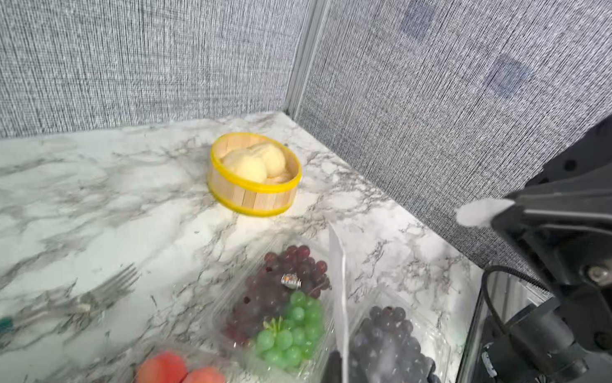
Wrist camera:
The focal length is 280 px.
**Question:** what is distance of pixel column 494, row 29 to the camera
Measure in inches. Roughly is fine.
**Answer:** It's 21 inches away.

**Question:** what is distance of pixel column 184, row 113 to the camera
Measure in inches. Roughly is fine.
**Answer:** It's 26 inches away.

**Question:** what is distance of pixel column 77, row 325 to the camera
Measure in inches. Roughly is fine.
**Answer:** It's 12 inches away.

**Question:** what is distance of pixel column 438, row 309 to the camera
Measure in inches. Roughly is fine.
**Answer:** It's 18 inches away.

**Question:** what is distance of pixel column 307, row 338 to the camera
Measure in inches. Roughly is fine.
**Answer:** It's 12 inches away.

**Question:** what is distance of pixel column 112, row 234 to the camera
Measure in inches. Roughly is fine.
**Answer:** It's 15 inches away.

